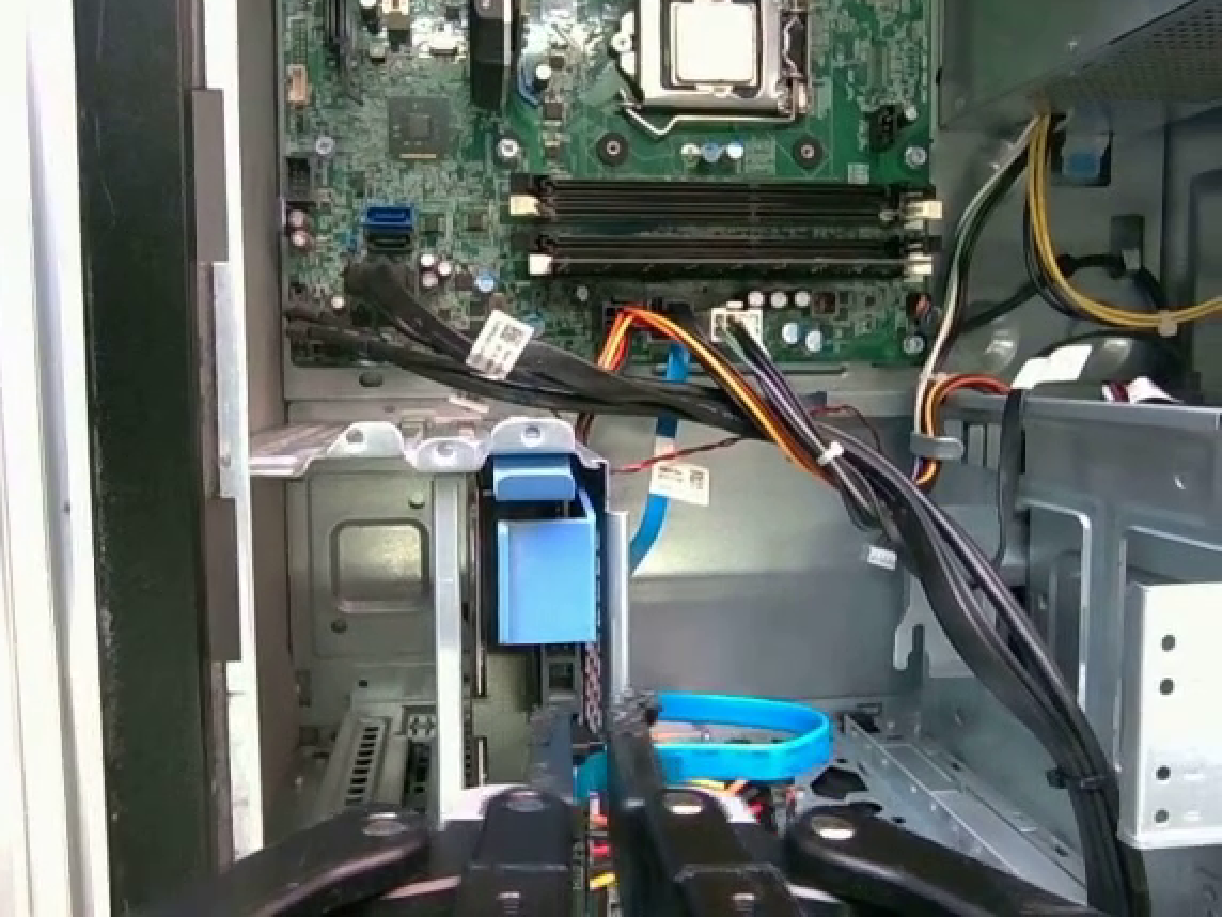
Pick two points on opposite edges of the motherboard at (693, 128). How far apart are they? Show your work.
True size ≈ 24.3 cm
Opposite edges: (283, 128), (928, 128)
Size in the image = 928 − 283 = 645 px
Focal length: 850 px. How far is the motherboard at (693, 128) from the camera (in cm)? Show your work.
Distance = focal length × true size / size in the image = 850 × 24.3 / 645 = 32.0 cm
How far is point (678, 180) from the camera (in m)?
0.31
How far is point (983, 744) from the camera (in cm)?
30.4
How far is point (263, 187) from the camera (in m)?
0.28
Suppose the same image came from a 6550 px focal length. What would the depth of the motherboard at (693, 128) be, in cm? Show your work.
Distance = focal length × true size / size in the image = 6550 × 24.3 / 645 = 246.8 cm
